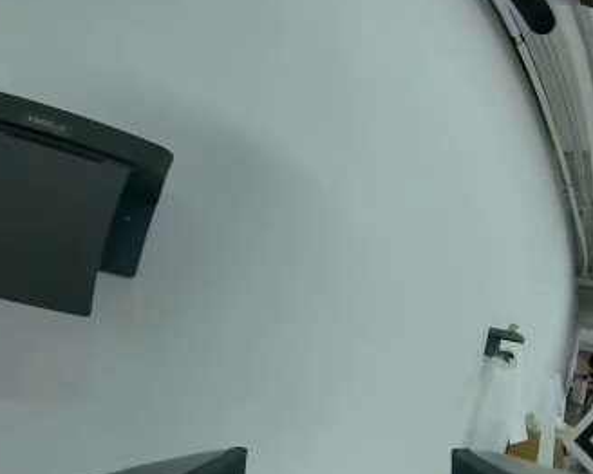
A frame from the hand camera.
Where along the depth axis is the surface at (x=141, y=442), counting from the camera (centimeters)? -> approximately 23.4 cm
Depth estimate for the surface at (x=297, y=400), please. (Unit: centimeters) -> approximately 34.2 cm
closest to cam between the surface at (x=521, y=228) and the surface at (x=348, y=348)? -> the surface at (x=348, y=348)
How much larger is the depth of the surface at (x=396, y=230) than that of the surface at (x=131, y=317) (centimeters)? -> approximately 22.6 cm
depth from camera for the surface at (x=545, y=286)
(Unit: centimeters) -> approximately 128.6 cm
